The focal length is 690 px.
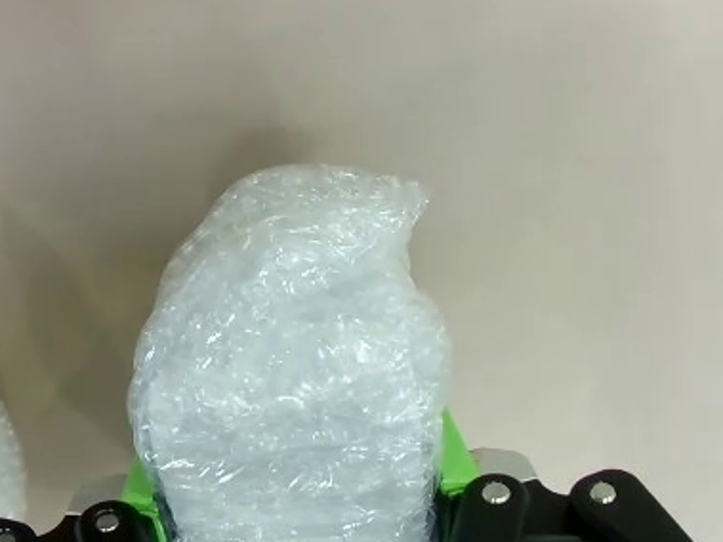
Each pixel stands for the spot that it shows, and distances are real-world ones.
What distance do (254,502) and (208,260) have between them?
0.139 feet

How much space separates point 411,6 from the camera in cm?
19.3

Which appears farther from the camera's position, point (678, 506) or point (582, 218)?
point (678, 506)

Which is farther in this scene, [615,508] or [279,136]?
[279,136]

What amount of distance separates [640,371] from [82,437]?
20.9 cm

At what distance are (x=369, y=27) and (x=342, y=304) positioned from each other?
0.365 feet

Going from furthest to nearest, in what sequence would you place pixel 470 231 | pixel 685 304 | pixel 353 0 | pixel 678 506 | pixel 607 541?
1. pixel 678 506
2. pixel 685 304
3. pixel 470 231
4. pixel 353 0
5. pixel 607 541

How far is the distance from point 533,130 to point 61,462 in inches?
7.74

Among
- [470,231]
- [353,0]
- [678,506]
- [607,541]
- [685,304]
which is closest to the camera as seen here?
[607,541]

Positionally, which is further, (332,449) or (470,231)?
(470,231)

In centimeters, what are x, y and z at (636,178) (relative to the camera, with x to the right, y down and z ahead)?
(9.7, -3.1, 22.7)

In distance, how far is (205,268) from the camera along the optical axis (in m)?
0.114

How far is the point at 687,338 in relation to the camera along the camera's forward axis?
256 mm

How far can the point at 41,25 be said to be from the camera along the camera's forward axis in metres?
0.174

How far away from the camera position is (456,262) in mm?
224

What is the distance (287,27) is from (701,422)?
235 millimetres

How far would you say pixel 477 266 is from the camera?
0.226m

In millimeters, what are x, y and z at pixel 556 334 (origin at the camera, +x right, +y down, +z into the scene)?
(70, 23, 242)

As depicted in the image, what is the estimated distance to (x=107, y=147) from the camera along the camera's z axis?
0.623ft

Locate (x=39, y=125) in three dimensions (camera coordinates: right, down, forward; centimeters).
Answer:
(-9.4, -4.2, 18.3)

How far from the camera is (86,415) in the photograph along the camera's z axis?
21.8cm

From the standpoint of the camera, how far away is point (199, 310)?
109 mm
